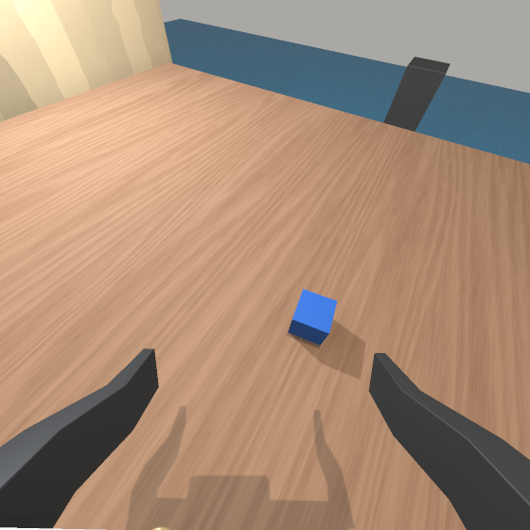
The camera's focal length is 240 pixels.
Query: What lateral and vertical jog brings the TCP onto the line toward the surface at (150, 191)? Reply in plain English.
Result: Correction is 6.2 inches left and 3.4 inches up.
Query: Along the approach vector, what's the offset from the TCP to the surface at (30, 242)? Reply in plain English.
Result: 6.7 inches or so.
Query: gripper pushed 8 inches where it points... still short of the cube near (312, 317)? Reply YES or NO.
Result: NO.
